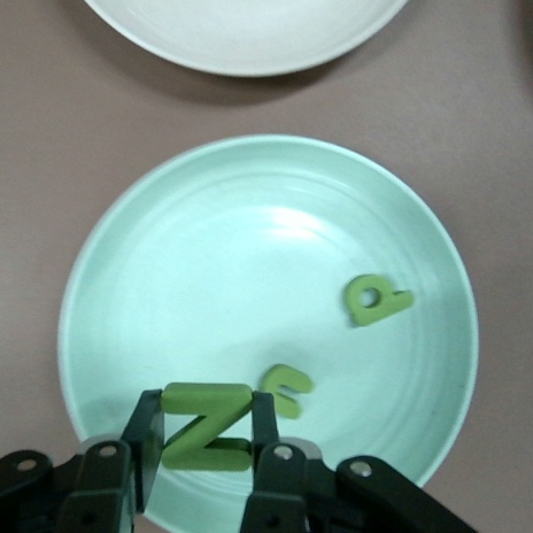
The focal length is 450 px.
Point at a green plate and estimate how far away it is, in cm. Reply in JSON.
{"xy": [211, 277], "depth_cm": 23.1}
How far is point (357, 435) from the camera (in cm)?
23.4
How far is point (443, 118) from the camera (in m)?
0.241
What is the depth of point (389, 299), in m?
0.231
